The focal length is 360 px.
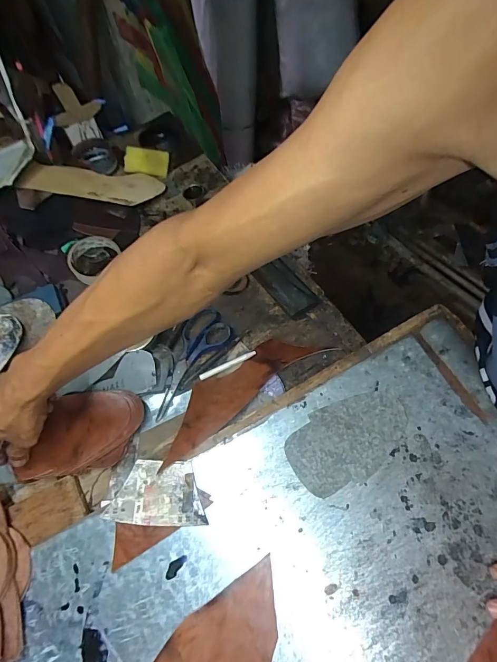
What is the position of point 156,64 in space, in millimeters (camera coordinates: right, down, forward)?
(-164, -485, 724)

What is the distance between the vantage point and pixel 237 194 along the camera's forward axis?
0.267 meters

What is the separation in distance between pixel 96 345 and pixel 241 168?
717mm

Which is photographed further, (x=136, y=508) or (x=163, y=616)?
(x=136, y=508)

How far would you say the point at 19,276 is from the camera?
666 millimetres

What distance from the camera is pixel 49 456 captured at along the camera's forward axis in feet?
1.558

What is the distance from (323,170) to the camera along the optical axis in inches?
8.46

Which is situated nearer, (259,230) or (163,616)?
(259,230)

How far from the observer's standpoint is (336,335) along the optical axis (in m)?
0.527

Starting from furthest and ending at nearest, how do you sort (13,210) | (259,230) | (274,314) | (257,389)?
(13,210)
(274,314)
(257,389)
(259,230)

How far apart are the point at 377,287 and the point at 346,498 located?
1324 millimetres

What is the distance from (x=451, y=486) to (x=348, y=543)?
0.135m

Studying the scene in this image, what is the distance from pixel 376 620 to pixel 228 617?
0.153 meters

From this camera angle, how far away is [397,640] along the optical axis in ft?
1.068

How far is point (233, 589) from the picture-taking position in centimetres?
37.1

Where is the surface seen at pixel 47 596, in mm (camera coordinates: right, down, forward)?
(-221, 296, 397)

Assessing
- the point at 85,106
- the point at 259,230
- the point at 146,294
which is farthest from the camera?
the point at 85,106

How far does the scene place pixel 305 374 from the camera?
19.78 inches

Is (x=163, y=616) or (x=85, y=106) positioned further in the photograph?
(x=85, y=106)

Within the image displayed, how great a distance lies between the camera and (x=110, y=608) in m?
0.382

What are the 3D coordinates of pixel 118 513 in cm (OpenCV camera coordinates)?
(-15.1, 21.7, 42.3)

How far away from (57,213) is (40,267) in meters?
0.107

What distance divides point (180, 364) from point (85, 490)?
0.204m
